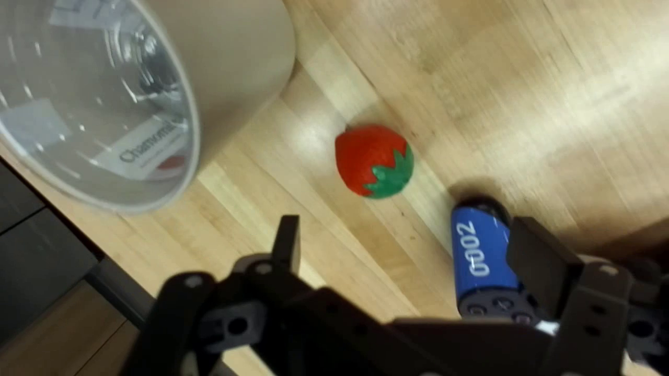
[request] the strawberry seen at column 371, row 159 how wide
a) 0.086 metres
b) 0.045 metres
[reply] b) 0.045 metres
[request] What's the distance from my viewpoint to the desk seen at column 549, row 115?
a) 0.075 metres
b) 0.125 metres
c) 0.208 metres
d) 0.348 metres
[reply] c) 0.208 metres
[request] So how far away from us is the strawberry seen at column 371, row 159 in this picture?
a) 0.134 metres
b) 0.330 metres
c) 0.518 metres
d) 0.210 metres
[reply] d) 0.210 metres
